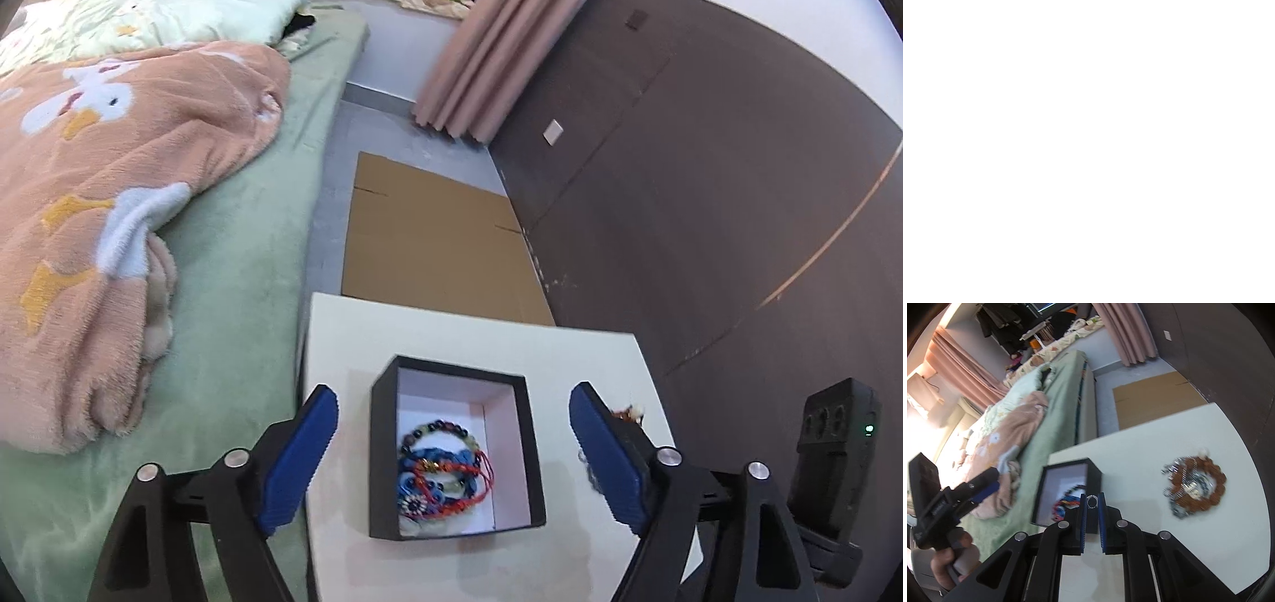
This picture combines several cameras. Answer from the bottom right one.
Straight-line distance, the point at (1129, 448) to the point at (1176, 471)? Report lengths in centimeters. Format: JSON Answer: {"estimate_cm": 10.6}
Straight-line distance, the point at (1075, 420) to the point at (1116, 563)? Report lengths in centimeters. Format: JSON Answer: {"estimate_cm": 56.2}
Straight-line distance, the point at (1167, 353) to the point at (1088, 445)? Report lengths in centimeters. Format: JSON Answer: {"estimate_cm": 137.8}
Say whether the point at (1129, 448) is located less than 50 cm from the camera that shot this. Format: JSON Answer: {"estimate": true}
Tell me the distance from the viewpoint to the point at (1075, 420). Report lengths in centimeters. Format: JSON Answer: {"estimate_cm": 60.8}
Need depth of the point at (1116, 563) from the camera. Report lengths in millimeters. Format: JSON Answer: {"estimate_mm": 170}
